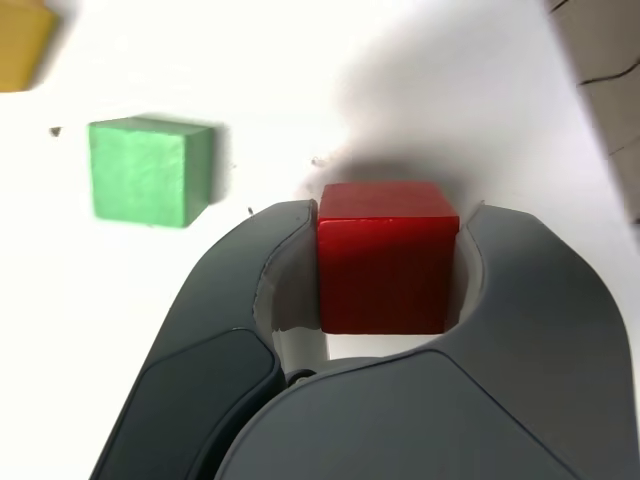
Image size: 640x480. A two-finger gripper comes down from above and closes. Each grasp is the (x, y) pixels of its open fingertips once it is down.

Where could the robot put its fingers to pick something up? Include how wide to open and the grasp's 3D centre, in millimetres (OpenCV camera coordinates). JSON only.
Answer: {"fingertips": [[136, 79], [168, 236]], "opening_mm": 73, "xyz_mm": [-77, -36, 182]}

